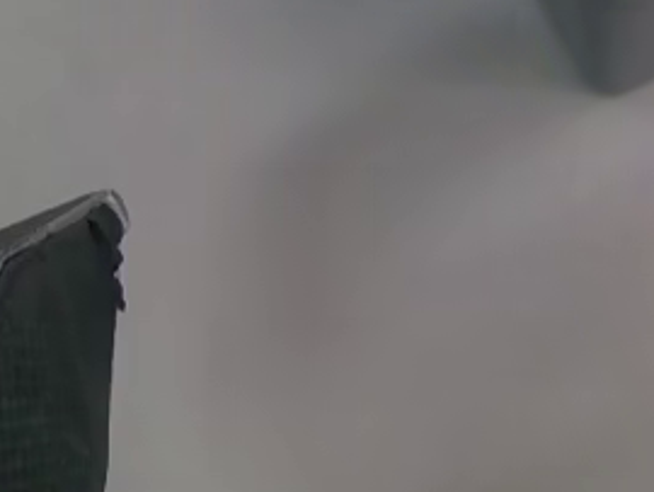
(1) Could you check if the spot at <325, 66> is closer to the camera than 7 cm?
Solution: Nope.
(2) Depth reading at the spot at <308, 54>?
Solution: Approximately 14.5 cm.
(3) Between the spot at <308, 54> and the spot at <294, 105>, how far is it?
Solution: Approximately 0.9 cm.
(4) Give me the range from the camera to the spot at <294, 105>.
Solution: Approximately 14.3 cm.
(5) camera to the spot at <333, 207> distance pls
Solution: Approximately 13.6 cm.
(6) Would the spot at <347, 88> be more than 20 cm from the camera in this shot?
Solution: Nope.
